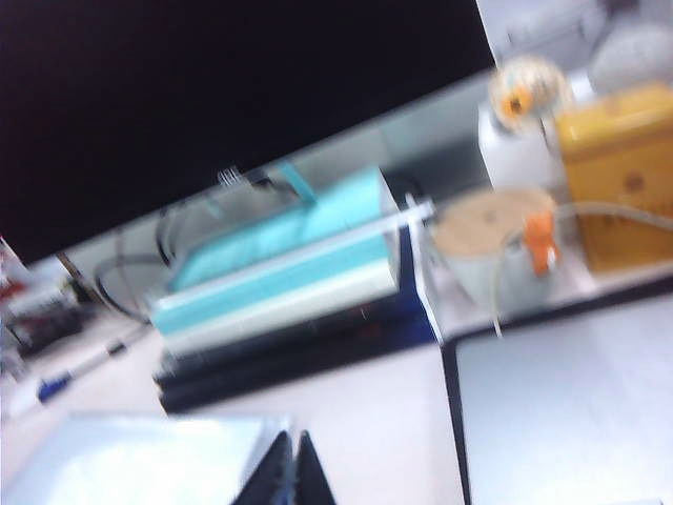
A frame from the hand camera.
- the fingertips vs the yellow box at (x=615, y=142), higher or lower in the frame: lower
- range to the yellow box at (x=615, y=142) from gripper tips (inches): 14
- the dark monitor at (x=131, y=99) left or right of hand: left
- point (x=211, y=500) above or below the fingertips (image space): below
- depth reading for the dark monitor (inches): 17
